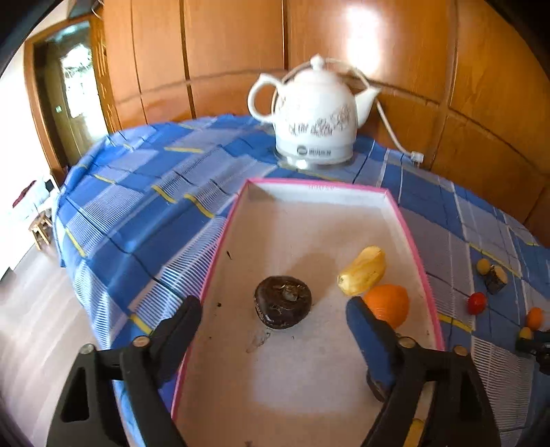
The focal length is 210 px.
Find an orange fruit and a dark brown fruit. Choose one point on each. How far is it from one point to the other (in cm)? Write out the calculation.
Orange fruit: pixel (386, 301), depth: about 13.0 cm
Dark brown fruit: pixel (281, 298), depth: about 15.0 cm
Offset across the image: about 7.5 cm
Depth offset = 15.0 - 13.0 = 2.0 cm
Distance = sqrt(offset across the image^2 + depth offset^2) = sqrt(7.5^2 + 2.0^2) = 7.8 cm
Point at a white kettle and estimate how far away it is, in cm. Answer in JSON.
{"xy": [316, 118], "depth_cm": 27.4}
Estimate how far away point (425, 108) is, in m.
0.301
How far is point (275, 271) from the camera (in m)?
0.195
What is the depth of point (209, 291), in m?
0.160
